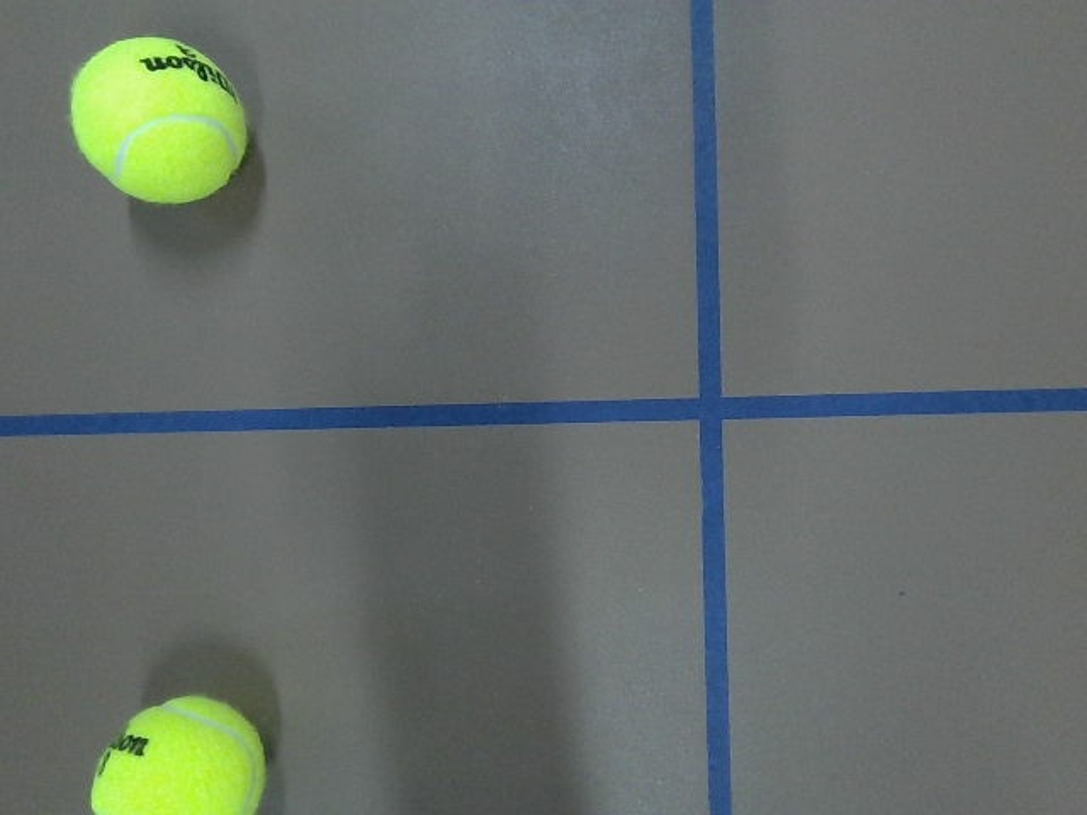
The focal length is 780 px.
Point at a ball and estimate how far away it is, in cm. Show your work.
Pixel: (157, 111)
Edge pixels: (159, 38), (159, 202)
Size in pixels = 202 - 38 = 164 px
Actual size ≈ 6.7 cm
Depth = focal length × actual size / size in pixels = 780 × 6.7 / 164 = 31.9 cm
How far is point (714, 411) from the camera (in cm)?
35.9
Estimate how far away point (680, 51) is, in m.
0.36
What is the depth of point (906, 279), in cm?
35.2
